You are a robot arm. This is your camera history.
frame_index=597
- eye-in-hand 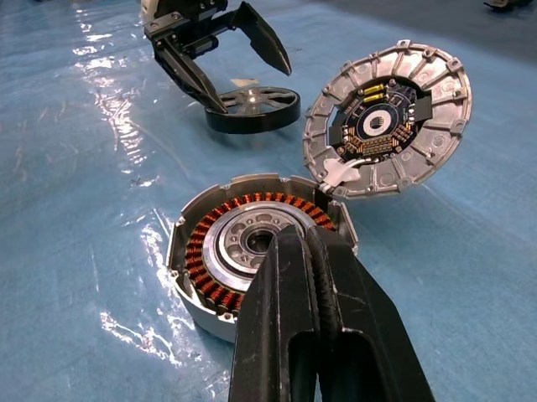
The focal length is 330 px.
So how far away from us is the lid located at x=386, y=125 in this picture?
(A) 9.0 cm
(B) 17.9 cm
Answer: B
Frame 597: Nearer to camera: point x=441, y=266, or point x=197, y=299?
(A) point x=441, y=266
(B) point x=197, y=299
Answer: B
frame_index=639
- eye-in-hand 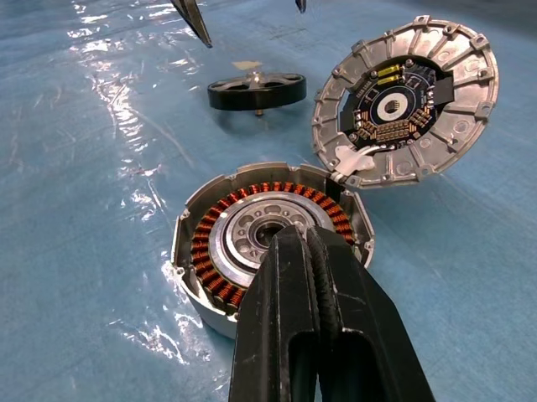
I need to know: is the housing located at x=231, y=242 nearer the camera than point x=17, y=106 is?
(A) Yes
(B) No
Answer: A
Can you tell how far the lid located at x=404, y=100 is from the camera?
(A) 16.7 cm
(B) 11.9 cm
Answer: A
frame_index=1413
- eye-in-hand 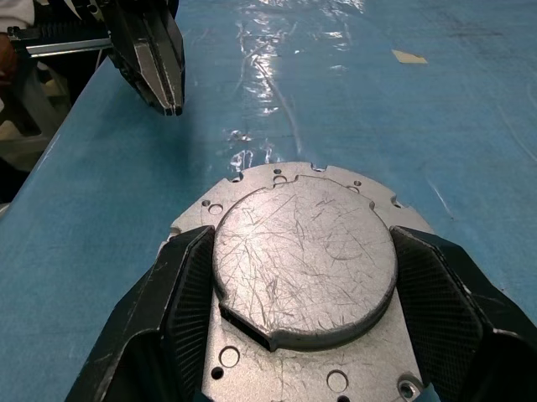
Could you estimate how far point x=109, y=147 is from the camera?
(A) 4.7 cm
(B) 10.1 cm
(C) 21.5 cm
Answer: C
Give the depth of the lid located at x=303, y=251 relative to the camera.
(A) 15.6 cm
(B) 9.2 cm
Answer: B
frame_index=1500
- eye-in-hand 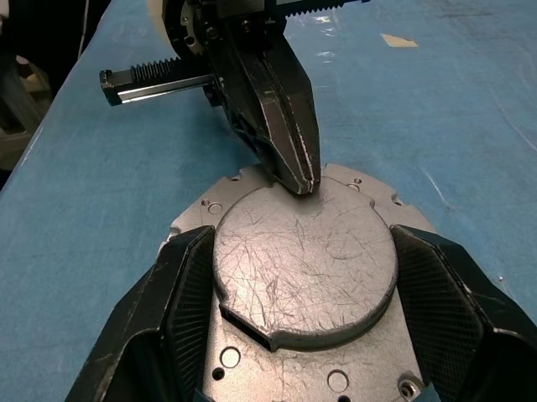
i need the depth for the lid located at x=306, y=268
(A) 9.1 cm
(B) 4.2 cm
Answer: A
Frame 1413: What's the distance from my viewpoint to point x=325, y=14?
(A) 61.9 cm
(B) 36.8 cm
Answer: B
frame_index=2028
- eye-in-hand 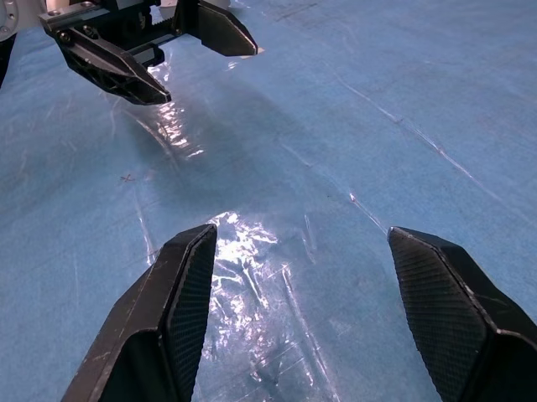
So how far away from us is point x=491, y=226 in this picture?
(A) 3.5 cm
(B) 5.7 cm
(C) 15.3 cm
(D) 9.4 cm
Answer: C
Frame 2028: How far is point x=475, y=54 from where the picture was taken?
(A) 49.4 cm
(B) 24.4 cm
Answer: B
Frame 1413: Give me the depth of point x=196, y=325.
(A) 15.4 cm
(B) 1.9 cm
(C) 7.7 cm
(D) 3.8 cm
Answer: C
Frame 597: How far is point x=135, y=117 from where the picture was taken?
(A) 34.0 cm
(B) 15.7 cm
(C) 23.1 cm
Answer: A
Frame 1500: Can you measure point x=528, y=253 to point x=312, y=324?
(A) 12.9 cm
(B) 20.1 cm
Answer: A
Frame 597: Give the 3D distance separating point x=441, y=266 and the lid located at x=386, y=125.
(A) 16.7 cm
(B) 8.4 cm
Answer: B
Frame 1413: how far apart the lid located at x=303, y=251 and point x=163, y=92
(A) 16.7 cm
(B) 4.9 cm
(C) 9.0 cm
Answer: C
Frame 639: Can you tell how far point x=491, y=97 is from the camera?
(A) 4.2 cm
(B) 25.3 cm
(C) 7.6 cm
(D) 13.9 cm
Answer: D
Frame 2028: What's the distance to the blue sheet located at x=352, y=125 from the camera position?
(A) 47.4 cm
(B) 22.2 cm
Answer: B
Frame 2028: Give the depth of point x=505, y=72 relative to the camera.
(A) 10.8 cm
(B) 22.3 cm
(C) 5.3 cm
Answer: B
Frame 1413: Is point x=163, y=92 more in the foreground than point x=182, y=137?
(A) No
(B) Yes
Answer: B
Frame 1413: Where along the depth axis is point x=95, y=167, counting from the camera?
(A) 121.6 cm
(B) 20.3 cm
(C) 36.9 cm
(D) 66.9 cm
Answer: B
